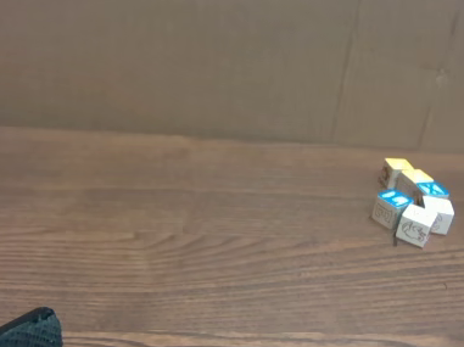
With columns numbered from the left edge, is the column shift that would bring the blue-faced cube at (391, 202) to the centre negative or positive?
A. positive B. negative
B.
When a scanner sweeps this picture from top to bottom, does it reach the yellow-ringed cube at (395, 164) later than the pale cube at (419, 218)?
A. yes B. no
B.
Which side of the blue-faced cube at (391, 202) do I nudge, right or left, so it ends up closer to the middle of the image?
A. left B. right
B.
